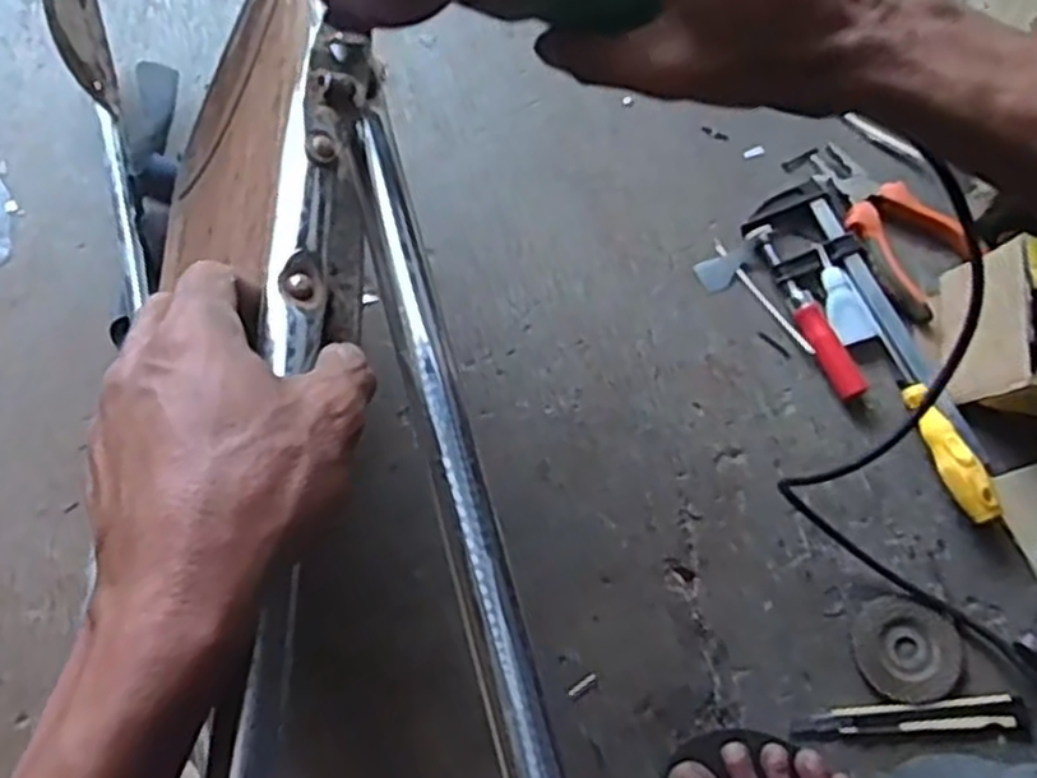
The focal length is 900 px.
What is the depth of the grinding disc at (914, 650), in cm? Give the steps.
Edge pixels: (851, 648), (963, 648)
Actual size across the line of sight ~ 8.2 cm
Apparent size = 963 - 851 = 112 px
Depth = focal length * actual size / apparent size = 900 * 8.2 / 112 = 65.9 cm
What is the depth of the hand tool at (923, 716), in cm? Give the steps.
Edge pixels: (793, 723), (1025, 714)
Actual size across the line of sight ~ 16.4 cm
Apparent size = sqrt((1025 - 793)**2 + (723 - 714)**2) = 232 px
Depth = focal length * actual size / apparent size = 900 * 16.4 / 232 = 63.6 cm
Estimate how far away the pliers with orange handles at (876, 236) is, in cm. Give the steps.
Edge pixels: (826, 144), (934, 314)
Actual size across the line of sight ~ 16.6 cm
Apparent size = sqrt((934 - 826)**2 + (314 - 144)**2) = 201 px
Depth = focal length * actual size / apparent size = 900 * 16.6 / 201 = 74.3 cm
